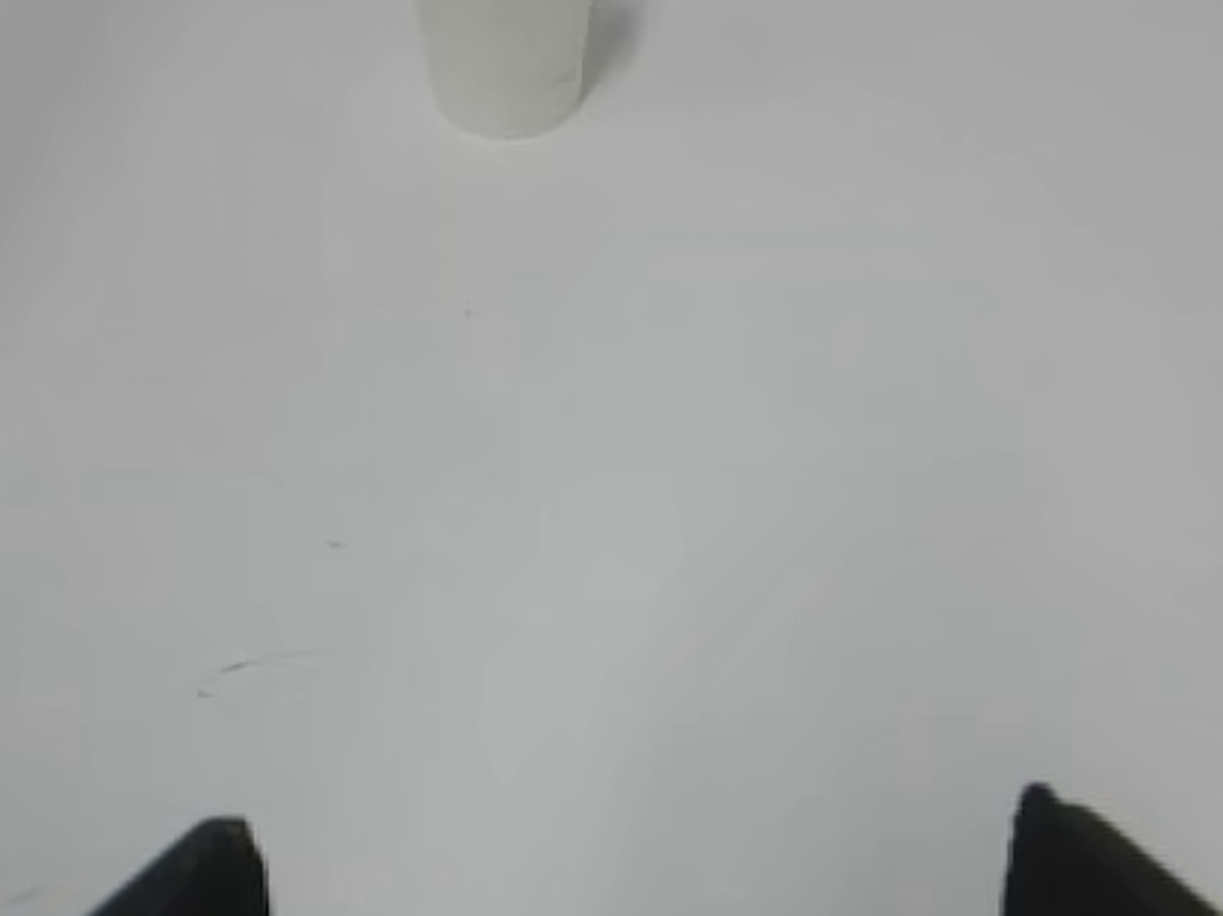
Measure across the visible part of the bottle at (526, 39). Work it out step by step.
Actual span ≈ 5.4 cm
Endpoints: (423, 39), (586, 39)
Span in the image = 586 - 423 = 163 px
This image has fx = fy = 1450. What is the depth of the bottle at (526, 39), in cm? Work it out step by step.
Distance = focal length * actual span / span in the image = 1450 * 5.4 / 163 = 48.0 cm
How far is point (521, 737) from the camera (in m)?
0.378
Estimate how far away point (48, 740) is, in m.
0.370
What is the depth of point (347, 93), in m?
0.523
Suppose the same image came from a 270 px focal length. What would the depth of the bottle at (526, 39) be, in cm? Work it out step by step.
Distance = focal length * actual span / span in the image = 270 * 5.4 / 163 = 8.9 cm
